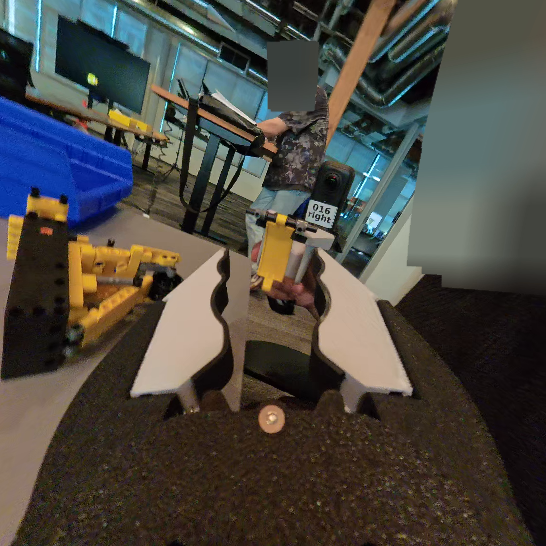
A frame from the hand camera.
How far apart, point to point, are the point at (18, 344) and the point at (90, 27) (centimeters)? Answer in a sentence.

A straight line from the point at (18, 344) to the point at (90, 27) would be 685.0 centimeters long.

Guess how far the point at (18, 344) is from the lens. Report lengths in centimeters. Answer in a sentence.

The camera sees the point at (18, 344) at a depth of 12.4 centimeters.

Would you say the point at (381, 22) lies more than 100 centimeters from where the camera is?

Yep.

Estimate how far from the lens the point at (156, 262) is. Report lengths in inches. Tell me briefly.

The point at (156, 262) sits 8.5 inches from the camera.

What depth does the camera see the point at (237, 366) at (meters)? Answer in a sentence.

Relative to the camera, the point at (237, 366) sits at a depth of 0.221 meters.

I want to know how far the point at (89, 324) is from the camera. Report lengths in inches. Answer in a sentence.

From where the picture was taken, the point at (89, 324) is about 5.8 inches away.

